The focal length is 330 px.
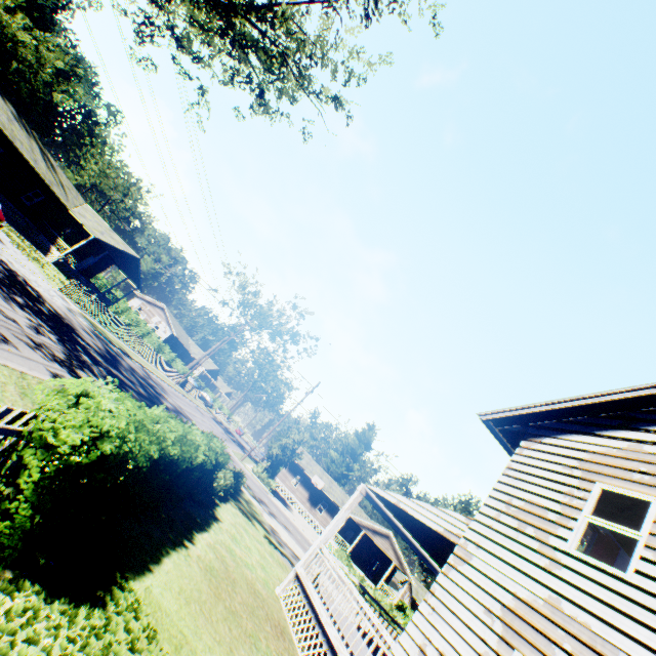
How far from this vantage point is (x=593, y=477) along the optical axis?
22.6ft

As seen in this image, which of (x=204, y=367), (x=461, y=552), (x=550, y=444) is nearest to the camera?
(x=461, y=552)

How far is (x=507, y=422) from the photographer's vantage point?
9625 millimetres

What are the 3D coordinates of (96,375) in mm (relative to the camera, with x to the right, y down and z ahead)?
(-9221, 1902, 13086)

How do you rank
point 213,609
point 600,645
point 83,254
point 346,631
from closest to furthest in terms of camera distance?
point 600,645 → point 213,609 → point 346,631 → point 83,254

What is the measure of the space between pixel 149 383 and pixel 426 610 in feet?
71.6

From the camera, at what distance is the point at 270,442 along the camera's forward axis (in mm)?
37281

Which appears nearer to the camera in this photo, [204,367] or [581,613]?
[581,613]

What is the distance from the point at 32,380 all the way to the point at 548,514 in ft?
38.6

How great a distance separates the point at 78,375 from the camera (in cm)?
1112

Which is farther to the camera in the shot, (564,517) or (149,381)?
(149,381)

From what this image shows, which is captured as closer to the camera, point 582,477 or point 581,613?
point 581,613

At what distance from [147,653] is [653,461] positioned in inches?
359

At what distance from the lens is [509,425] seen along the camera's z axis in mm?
9648

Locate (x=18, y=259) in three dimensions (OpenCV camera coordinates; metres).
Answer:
(-17.39, -3.83, 18.45)

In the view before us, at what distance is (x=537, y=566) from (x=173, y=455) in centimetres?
718

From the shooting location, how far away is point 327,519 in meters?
45.7

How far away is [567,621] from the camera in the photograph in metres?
5.37

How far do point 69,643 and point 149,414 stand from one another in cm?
302

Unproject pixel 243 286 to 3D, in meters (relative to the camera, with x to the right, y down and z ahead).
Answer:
(-13.55, -6.65, 52.56)

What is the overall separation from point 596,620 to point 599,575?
0.69 m

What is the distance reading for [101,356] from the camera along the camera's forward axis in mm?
16828

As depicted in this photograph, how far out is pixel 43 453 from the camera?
3539mm
